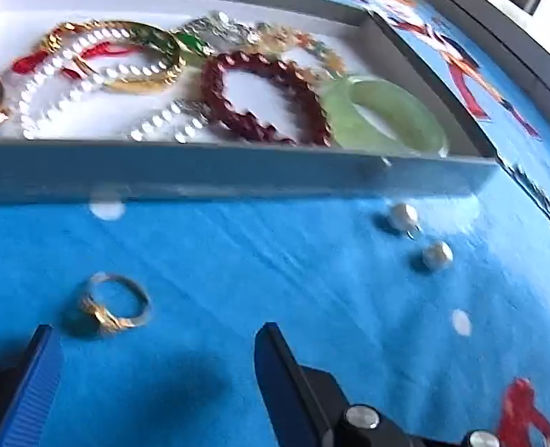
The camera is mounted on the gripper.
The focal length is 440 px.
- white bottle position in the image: not visible
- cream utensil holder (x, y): no cream utensil holder in view
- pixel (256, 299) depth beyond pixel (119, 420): 4.3 cm
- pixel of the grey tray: (197, 179)
